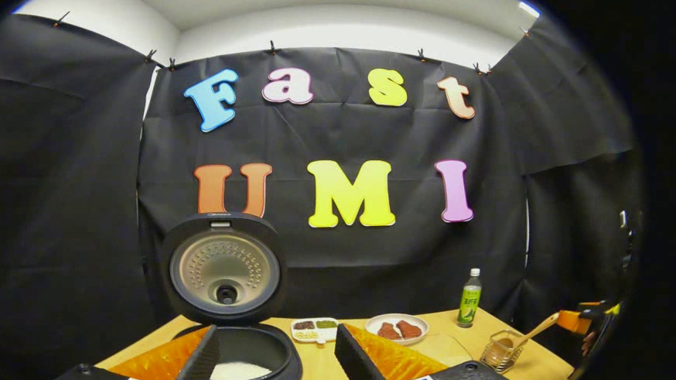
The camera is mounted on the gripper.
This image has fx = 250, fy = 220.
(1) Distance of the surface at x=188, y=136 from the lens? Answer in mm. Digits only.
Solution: 927
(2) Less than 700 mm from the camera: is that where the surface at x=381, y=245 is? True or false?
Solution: False
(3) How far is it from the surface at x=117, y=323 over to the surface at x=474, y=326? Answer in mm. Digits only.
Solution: 1336
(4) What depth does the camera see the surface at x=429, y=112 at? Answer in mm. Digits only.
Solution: 1112
